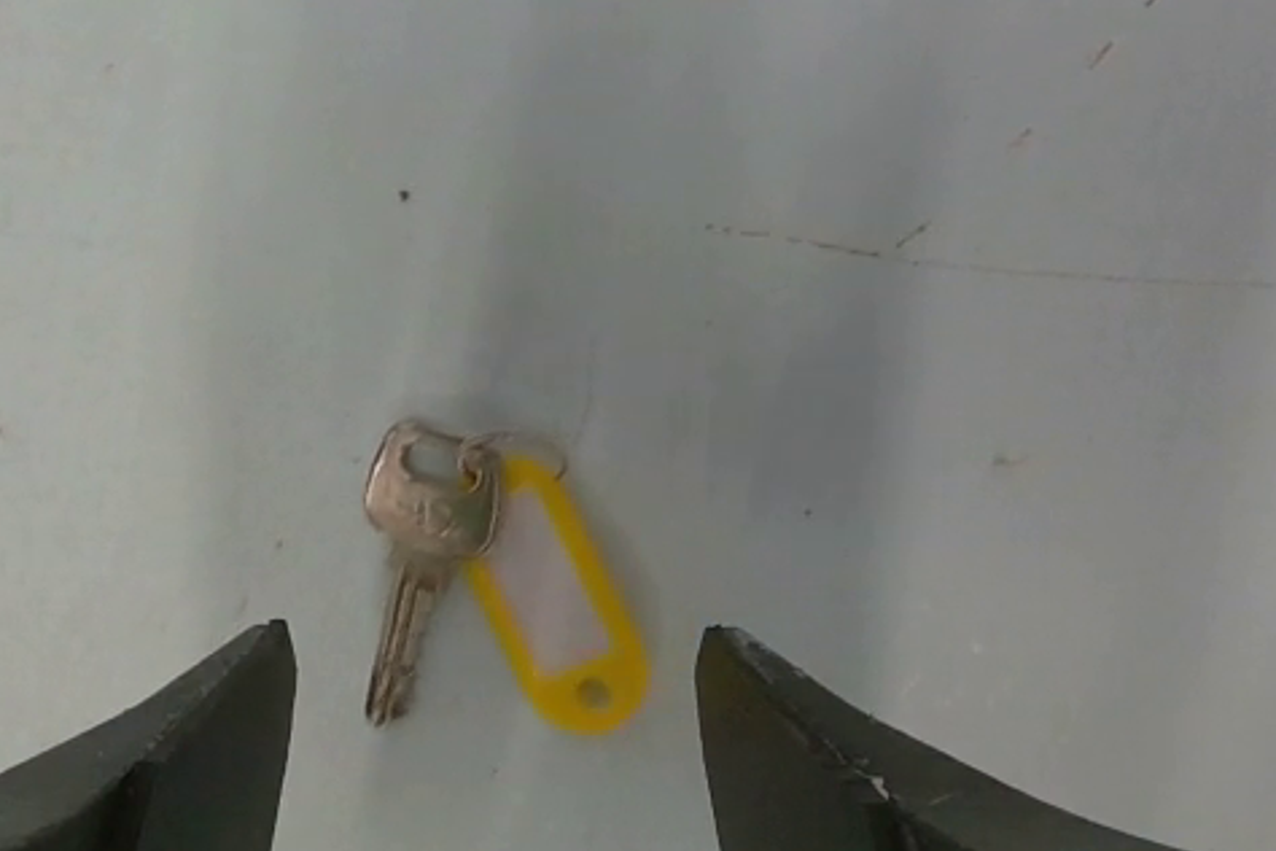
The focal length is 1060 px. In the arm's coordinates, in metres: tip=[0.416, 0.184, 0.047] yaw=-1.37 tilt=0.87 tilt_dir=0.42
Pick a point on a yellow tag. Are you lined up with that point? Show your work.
Yellow tag: at (553, 604)
Where the gripper would land if lowered straight down: (550, 618)
Error right in the picture ≈ 0.001 m
Error up in the picture ≈ 0.003 m
Picture right, in the arm's axes = (cos(yaw), sin(yaw)) = (cos(-1.37), sin(-1.37)) = (0.199, -0.980)
Picture up, in the arm's axes = (-sin(yaw), cos(yaw)) = (0.980, 0.199)
Move = error right × picture right + error up × picture up = 0.001 × (0.199, -0.980) + 0.003 × (0.980, 0.199) = (0.003, 0.000) m
Goal = tip + move = (0.416, 0.184) + (0.003, 0.000) = (0.419, 0.184) m
Length of the move = √(0.003² + 0.000²) = 0.003 m
Lined up (within 0.02 m)? 0.003 < 0.02, so yes
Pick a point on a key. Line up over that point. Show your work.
Key: at (432, 491)
Where the gripper would land if lowered straight down: (550, 618)
Error right in the picture ≈ -0.022 m
Error up in the picture ≈ 0.023 m
Picture right, in the arm's axes = (cos(yaw), sin(yaw)) = (cos(-1.37), sin(-1.37)) = (0.199, -0.980)
Picture up, in the arm's axes = (-sin(yaw), cos(yaw)) = (0.980, 0.199)
Move = error right × picture right + error up × picture up = -0.022 × (0.199, -0.980) + 0.023 × (0.980, 0.199) = (0.018, 0.026) m
Goal = tip + move = (0.416, 0.184) + (0.018, 0.026) = (0.434, 0.210) m
Length of the move = √(0.018² + 0.026²) = 0.032 m
Already lined up (within 0.02 m)? 0.032 ≥ 0.02, so no
